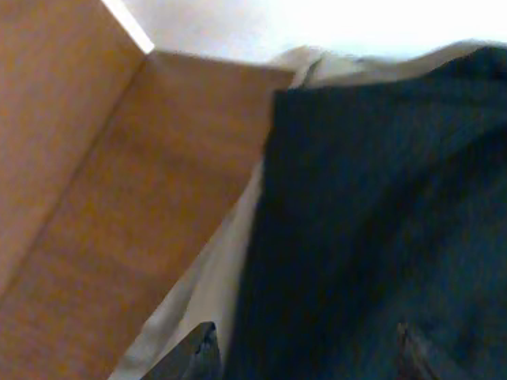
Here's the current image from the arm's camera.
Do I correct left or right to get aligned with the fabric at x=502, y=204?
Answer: For the fabric at x=502, y=204, it's right.
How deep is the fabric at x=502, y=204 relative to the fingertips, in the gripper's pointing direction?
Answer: I'd say 4.6 inches.
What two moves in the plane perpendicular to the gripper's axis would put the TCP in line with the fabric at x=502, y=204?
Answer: Shift 3.6 inches to the right and 1.1 inches down.
